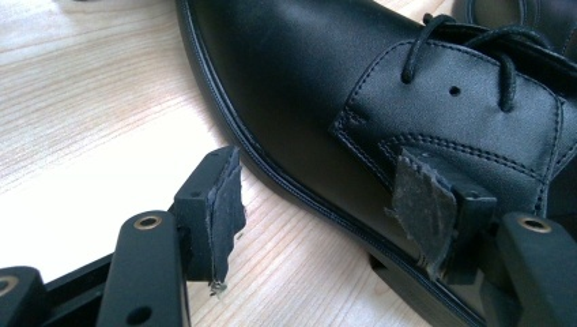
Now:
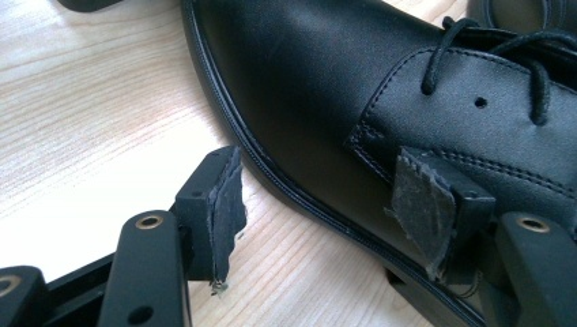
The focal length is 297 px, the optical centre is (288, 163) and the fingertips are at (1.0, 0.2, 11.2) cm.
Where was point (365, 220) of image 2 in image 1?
[349, 205]
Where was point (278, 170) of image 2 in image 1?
[266, 157]
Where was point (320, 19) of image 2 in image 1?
[309, 12]
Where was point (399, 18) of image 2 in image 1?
[382, 14]
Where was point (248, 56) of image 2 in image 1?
[240, 46]
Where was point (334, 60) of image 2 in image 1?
[320, 51]
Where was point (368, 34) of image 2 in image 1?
[353, 27]
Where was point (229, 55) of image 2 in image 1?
[221, 45]
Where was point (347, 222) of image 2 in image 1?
[332, 208]
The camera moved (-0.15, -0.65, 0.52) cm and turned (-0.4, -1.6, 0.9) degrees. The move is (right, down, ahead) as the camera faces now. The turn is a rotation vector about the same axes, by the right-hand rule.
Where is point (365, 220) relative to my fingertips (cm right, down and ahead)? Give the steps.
Same point in image 1: (349, 205)
Lens distortion: small
With the camera's turn undone = (349, 205) rotated by (0.4, 1.6, -0.9) degrees = (358, 202)
Shift in y = 202 − 220 = -18 px
Pixels from centre = 202 − 163 = 39 px
Depth = (focal length × move down − pixels from centre × move ahead) ÷ shift = (297 × (-0.65) − 39 × 0.52) ÷ (-18) = (-193.05 − 20.28) ÷ (-18) = -213.33 ÷ (-18) = 11.9 cm
Right of the camera = (x − centre x) × depth ÷ focal length = (365 − 288) × 11.9 ÷ 297 = 3.1 cm
Down from the camera = (y − centre y) × depth ÷ focal length = (220 − 163) × 11.9 ÷ 297 = 2.3 cm
Offset = (right, down, depth) − fingertips = (3.1, 2.3, 11.9) − (1.0, 0.2, 11.2) = (2.1, 2.1, 0.7) cm
Between the fingers? no
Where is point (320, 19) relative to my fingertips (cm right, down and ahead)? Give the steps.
Same point in image 1: (309, 12)
Lens distortion: small
With the camera's turn undone = (309, 12) rotated by (0.4, 1.6, -0.9) degrees = (315, 9)
Shift in y = 9 − 19 = -10 px
Pixels from centre = 9 − 163 = -154 px
Depth = (focal length × move down − pixels from centre × move ahead) ÷ shift = (297 × (-0.65) − (-154) × 0.52) ÷ (-10) = (-193.05 − (-80.08)) ÷ (-10) = -112.97 ÷ (-10) = 11.3 cm
Right of the camera = (x − centre x) × depth ÷ focal length = (320 − 288) × 11.3 ÷ 297 = 1.2 cm
Down from the camera = (y − centre y) × depth ÷ focal length = (19 − 163) × 11.3 ÷ 297 = -5.5 cm
Offset = (right, down, depth) − fingertips = (1.2, -5.5, 11.3) − (1.0, 0.2, 11.2) = (0.2, -5.7, 0.1) cm
Between the fingers? no
